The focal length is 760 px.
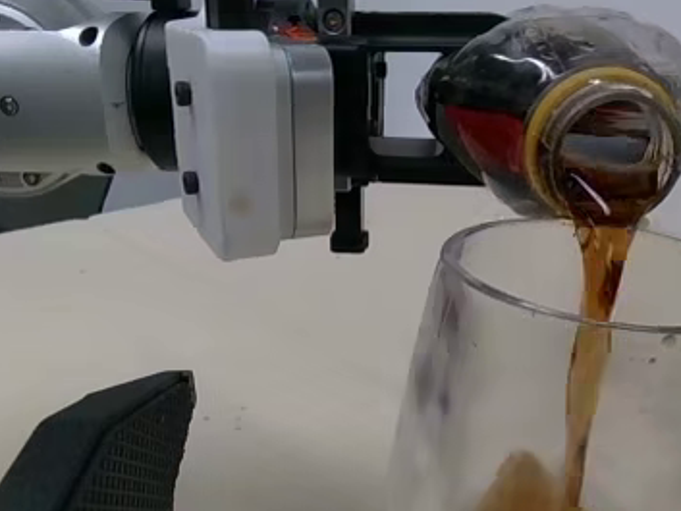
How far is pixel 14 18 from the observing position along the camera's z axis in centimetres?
23.7

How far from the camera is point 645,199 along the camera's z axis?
15.7 cm

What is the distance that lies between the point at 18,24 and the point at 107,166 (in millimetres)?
48

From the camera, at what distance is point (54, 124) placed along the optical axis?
23.6 centimetres

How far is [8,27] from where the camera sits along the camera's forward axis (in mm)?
237

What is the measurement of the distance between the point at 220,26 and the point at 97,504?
15.7cm

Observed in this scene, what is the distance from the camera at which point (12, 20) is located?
0.237m

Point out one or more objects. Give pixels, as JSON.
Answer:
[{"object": "wine glass", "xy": [573, 436]}]

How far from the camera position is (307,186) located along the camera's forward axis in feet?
0.677

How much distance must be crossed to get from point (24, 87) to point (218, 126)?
77 mm

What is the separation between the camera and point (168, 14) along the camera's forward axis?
23.5 centimetres

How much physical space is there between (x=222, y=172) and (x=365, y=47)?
52 mm

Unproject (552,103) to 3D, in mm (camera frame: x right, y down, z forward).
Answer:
(43, -31, 157)

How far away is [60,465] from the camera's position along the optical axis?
0.069m

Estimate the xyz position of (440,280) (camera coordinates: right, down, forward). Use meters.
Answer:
(0.019, 0.005, 0.146)
